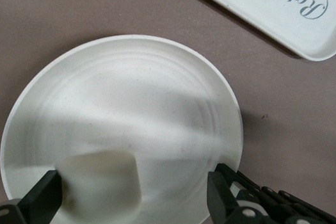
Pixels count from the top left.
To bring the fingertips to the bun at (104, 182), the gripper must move 1.9 cm left, 0.5 cm up and 0.6 cm back.
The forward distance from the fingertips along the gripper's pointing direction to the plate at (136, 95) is 4.9 cm.
